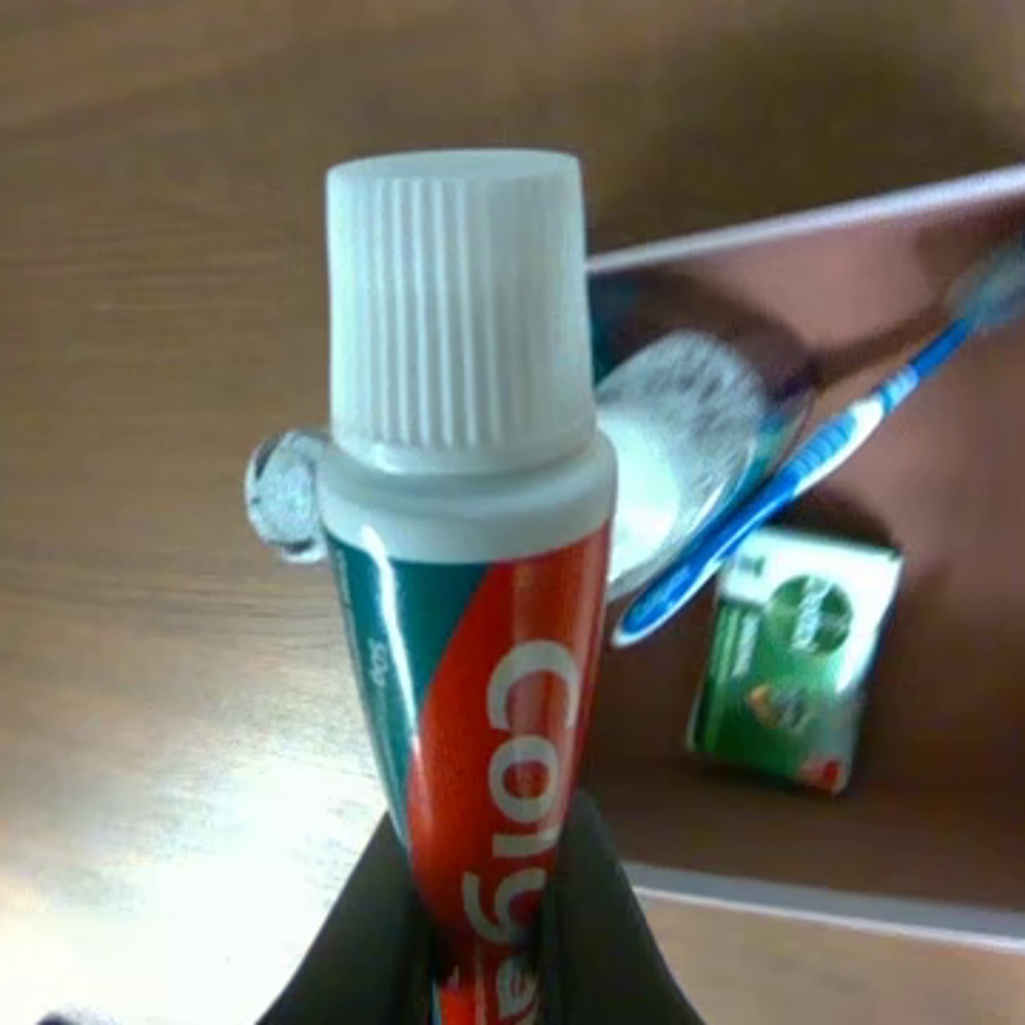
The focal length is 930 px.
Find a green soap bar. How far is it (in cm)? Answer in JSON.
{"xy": [801, 585], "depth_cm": 30.7}
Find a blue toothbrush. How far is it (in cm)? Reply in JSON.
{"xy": [1017, 274], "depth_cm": 27.0}
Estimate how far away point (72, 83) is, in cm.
46.9
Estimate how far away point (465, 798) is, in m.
0.067
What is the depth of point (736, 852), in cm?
29.3
